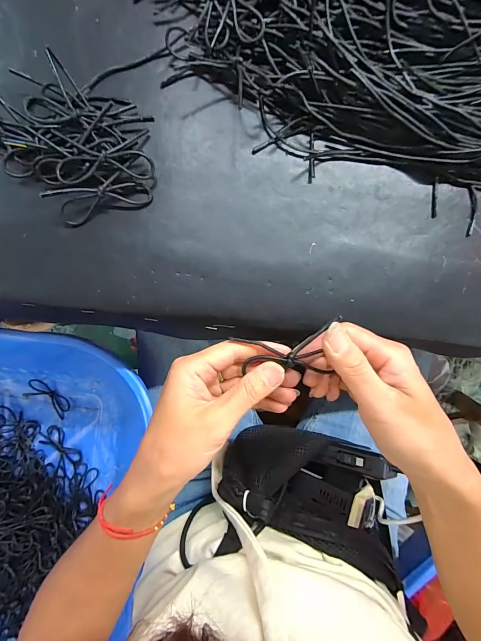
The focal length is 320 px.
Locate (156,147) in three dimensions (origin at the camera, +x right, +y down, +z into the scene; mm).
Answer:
(-70, -144, 265)

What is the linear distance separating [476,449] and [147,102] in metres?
1.25

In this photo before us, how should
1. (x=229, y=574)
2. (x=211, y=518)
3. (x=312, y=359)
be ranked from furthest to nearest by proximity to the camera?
(x=211, y=518), (x=229, y=574), (x=312, y=359)

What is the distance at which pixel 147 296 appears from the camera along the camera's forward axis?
26.7 cm

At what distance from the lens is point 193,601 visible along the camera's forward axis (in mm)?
230

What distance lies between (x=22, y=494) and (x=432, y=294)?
0.60 meters

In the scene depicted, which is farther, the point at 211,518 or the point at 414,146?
the point at 211,518

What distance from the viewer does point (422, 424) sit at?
18.6 cm

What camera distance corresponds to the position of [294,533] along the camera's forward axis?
0.989 ft

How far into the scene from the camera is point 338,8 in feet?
0.81

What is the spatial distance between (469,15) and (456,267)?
0.658 feet

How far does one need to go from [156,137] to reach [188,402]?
0.714ft

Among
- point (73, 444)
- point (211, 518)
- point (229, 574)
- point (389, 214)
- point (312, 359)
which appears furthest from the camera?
point (73, 444)

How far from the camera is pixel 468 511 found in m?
0.20

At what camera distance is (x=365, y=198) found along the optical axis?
11.05 inches

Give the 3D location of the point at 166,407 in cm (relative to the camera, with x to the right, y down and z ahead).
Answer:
(-4.8, 5.6, 20.6)

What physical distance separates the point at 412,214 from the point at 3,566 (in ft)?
2.30

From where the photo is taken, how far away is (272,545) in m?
0.29

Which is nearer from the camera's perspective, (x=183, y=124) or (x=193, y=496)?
(x=183, y=124)

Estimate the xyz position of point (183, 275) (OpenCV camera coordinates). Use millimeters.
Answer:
(-48, -38, 268)

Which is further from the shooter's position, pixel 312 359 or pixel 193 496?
pixel 193 496

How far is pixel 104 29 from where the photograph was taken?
26.6cm

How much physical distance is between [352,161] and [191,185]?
0.478 feet
